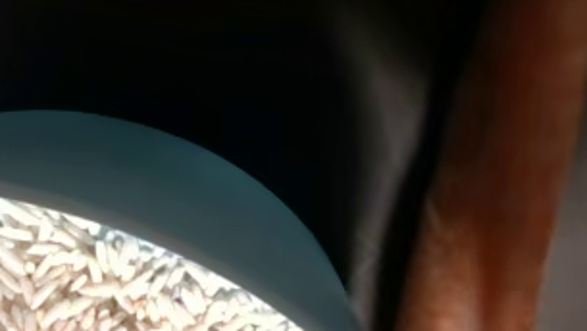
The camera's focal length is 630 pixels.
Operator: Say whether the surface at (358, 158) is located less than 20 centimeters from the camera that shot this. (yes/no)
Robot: Yes.
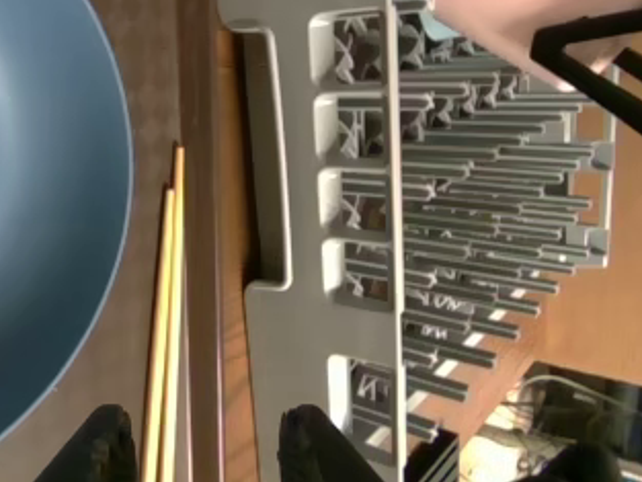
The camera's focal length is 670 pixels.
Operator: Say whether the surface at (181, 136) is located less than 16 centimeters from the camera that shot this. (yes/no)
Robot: No.
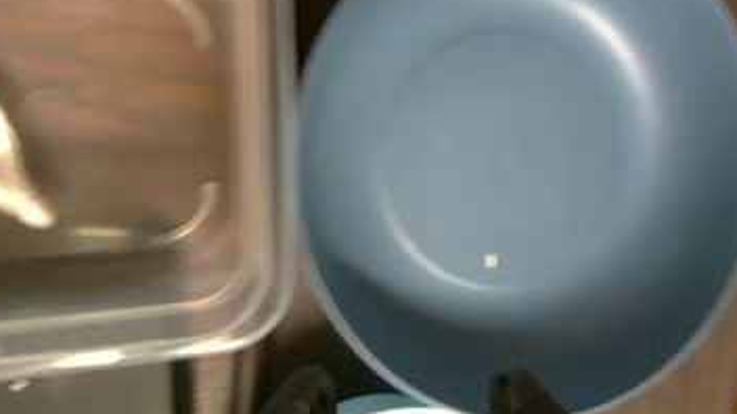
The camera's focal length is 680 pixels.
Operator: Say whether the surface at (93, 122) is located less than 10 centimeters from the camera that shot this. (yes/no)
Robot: No.
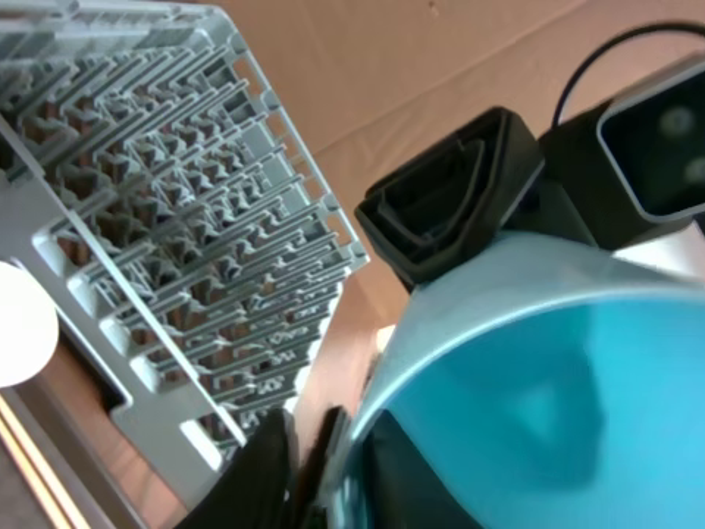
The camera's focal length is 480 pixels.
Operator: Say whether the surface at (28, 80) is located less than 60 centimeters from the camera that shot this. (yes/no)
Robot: Yes.
